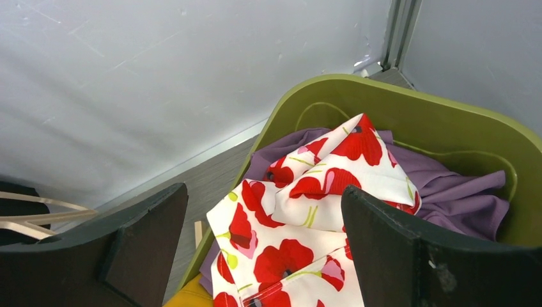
floral cloth in frame: True.
real distance point (310, 130) to point (473, 196): 8.0 in.
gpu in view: False.
camera range to the green bin located at (409, 102): 11.8 in.
